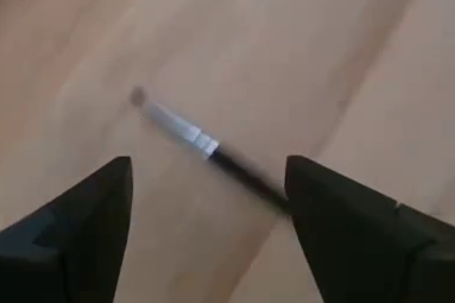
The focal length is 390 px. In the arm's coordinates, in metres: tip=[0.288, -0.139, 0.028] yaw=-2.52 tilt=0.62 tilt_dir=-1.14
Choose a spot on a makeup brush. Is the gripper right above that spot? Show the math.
Makeup brush: pixel (165, 118)
Going straight down, the gripper lands at: (191, 185)
Offset right in the picture ≈ -0.010 m
Offset up in the picture ≈ 0.026 m
Picture right, in the arm's axes = (cos(yaw), sin(yaw)) = (cos(-2.52), sin(-2.52)) = (-0.813, -0.582)
Picture up, in the arm's axes = (-sin(yaw), cos(yaw)) = (0.582, -0.813)
Move = offset right × picture right + offset up × picture up = -0.010 × (-0.813, -0.582) + 0.026 × (0.582, -0.813) = (0.023, -0.015) m
Goal = tip + move = (0.288, -0.139) + (0.023, -0.015) = (0.311, -0.154) m
Length of the move = √(0.023² + (-0.015)²) = 0.027 m
Lined up (within 0.02 m)? 0.027 ≥ 0.02, so no
